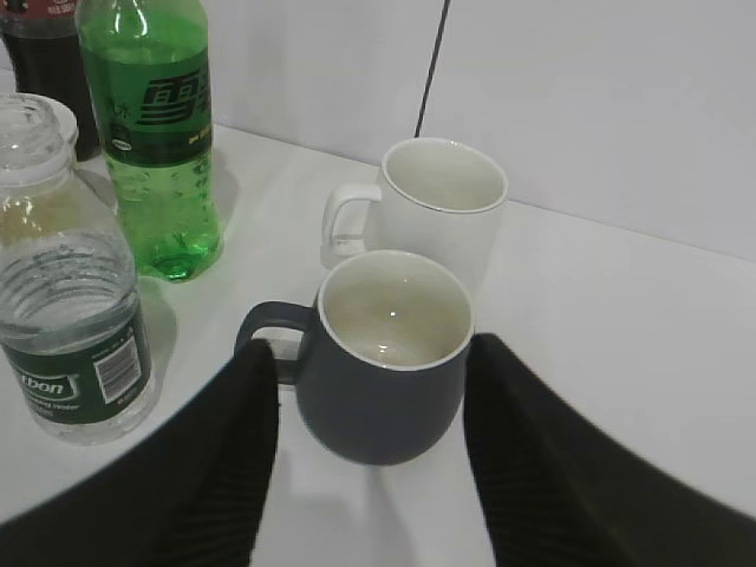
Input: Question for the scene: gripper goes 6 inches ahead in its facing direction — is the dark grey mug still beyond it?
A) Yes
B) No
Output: B)
